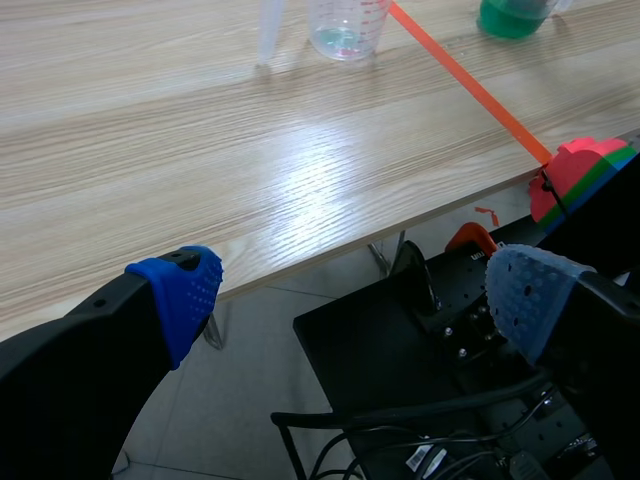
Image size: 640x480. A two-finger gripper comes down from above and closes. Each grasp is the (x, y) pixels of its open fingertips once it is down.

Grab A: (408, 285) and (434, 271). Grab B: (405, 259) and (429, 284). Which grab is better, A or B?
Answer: A

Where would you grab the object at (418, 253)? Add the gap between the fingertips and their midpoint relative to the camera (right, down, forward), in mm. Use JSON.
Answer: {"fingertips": [[409, 280], [429, 269]], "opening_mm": 33, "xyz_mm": [128, 36, 522]}

